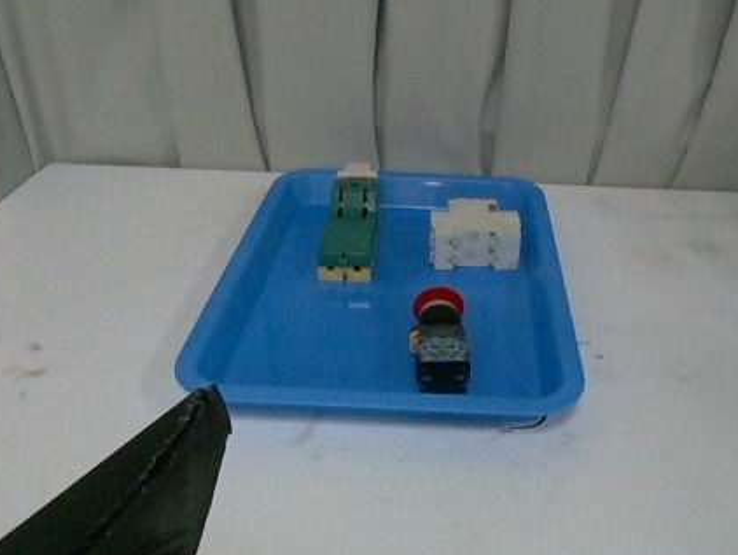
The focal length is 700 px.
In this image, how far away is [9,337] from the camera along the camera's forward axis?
1.769 ft

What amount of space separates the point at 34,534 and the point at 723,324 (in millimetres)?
557

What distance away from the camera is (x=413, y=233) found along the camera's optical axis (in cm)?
65.5

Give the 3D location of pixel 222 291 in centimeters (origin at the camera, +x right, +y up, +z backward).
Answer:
(-10.6, -1.0, -52.7)

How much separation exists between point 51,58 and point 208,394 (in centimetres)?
70.7

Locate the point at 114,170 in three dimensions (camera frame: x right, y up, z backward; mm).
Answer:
(-271, 115, -771)

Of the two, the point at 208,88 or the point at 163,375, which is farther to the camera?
the point at 208,88

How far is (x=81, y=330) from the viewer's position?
0.545 metres

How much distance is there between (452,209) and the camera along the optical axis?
61.4cm

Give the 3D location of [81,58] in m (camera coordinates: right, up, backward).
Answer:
(-0.280, 0.214, -0.699)

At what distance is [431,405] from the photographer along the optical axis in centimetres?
42.7

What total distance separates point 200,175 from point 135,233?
0.122 m

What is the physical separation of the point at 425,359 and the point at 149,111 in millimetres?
439

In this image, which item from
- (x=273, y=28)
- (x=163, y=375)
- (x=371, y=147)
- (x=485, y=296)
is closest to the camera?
(x=163, y=375)

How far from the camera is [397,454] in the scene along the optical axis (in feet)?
1.425

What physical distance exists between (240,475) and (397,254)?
0.262 m

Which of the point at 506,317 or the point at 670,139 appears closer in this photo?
the point at 506,317

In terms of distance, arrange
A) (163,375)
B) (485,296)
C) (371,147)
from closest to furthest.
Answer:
(163,375), (485,296), (371,147)

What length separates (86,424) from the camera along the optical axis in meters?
0.464

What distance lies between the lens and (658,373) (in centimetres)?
48.8

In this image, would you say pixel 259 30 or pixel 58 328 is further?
pixel 259 30

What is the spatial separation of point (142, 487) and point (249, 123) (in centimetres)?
66.3

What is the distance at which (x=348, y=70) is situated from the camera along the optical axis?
668 mm
